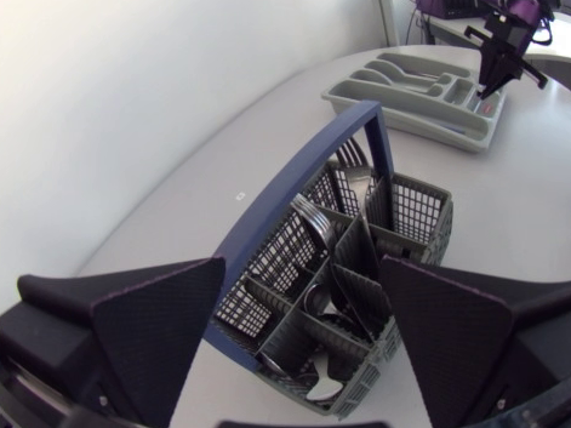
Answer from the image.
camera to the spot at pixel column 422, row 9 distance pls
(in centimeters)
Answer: 95.4
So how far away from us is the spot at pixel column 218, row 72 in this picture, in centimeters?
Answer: 65.9
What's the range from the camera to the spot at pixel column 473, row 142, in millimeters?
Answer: 357
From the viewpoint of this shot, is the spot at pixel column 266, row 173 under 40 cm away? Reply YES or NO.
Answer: NO
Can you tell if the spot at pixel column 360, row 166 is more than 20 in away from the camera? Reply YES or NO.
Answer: NO
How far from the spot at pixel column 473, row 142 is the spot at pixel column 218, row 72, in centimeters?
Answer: 63.4
